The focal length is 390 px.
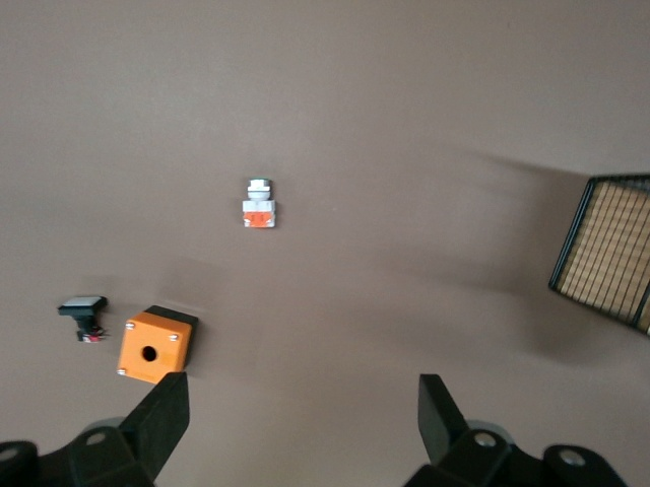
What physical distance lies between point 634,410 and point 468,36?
56.3 centimetres

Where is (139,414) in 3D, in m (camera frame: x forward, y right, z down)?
(0.118, -0.057, 0.051)

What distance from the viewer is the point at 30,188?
1.760ft

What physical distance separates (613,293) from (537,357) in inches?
6.46

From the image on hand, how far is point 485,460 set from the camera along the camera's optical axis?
9.7 centimetres

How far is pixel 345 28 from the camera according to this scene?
0.490 meters

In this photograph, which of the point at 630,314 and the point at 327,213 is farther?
the point at 327,213

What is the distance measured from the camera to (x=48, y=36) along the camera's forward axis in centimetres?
50.3

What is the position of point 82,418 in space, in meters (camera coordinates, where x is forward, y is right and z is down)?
(0.592, -0.372, 0.259)

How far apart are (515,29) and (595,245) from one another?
0.283m

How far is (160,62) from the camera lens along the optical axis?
0.504 m

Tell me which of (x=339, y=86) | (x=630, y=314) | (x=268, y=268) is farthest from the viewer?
(x=268, y=268)

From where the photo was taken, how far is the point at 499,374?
55.5 cm

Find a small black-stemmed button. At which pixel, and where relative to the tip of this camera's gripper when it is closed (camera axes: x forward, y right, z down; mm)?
[84,311], offset (368, -321, 25)

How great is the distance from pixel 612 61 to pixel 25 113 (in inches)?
29.88

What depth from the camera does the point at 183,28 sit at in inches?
19.55

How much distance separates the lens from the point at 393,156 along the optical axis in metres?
0.513

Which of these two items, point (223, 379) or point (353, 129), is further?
point (223, 379)
